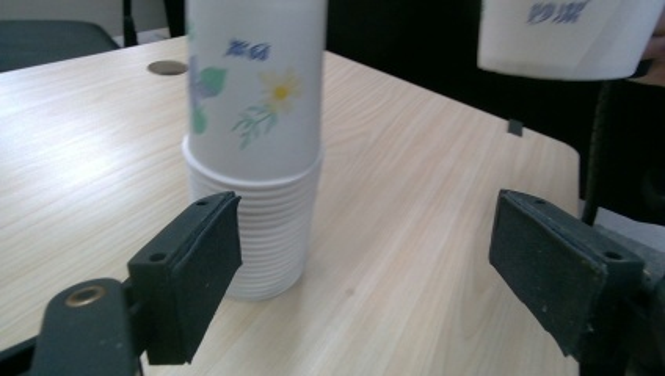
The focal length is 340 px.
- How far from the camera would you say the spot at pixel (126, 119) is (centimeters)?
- Approx. 35.3 centimeters.
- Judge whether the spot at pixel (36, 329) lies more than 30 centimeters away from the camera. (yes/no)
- No.
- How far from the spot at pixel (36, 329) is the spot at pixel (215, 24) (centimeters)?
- Approx. 20.0 centimeters.
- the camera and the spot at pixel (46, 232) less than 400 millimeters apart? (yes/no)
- Yes.
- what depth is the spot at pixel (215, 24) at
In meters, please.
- Approx. 0.123 meters.
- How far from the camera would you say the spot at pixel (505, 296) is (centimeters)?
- Approx. 26.1 centimeters.
